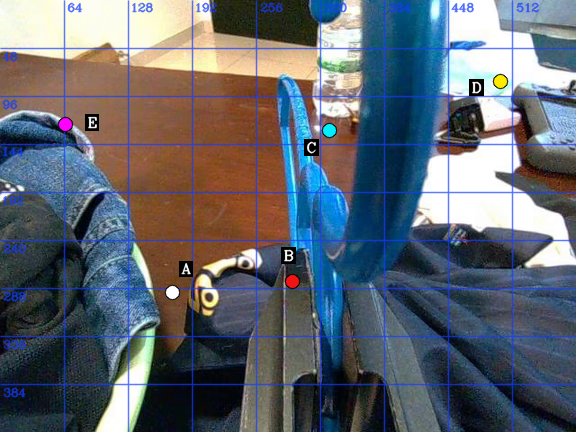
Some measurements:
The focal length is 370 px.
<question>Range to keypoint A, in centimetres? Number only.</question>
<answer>31</answer>
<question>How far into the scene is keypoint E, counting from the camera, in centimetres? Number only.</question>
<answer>27</answer>
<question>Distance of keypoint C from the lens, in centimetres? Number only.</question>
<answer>52</answer>
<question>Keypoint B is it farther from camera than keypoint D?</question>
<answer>No.</answer>
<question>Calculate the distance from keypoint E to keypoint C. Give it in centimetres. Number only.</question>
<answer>34</answer>
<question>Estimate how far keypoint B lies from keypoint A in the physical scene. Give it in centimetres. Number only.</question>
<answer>25</answer>
